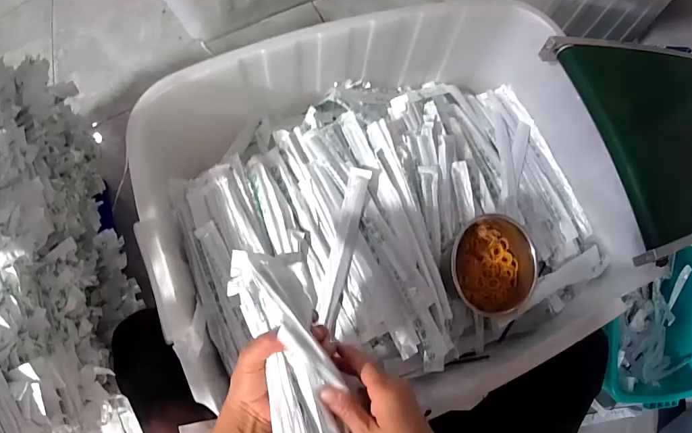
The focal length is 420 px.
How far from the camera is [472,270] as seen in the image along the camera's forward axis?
0.558 m

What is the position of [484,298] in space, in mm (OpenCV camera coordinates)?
(197, 108, 553)

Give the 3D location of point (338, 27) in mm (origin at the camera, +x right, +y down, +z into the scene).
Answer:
(-1, -274, 557)

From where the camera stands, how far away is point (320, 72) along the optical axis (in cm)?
63.5

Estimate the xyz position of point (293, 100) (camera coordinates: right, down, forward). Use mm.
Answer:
(-82, -195, 674)

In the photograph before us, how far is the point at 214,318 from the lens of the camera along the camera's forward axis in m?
0.490

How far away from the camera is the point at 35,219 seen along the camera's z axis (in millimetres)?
368

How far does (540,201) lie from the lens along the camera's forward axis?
0.679m

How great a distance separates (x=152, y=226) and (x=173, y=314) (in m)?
0.108

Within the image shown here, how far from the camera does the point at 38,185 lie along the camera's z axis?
0.388 meters

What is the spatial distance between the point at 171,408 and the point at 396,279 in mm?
325

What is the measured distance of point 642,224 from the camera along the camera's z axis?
1.563 feet

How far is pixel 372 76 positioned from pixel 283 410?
1.858 ft

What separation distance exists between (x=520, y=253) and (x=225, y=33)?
2.954ft

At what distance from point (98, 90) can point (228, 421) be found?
102.1 centimetres

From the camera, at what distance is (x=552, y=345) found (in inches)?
18.24

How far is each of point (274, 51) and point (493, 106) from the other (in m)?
0.441

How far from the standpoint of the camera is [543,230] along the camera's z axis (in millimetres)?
652
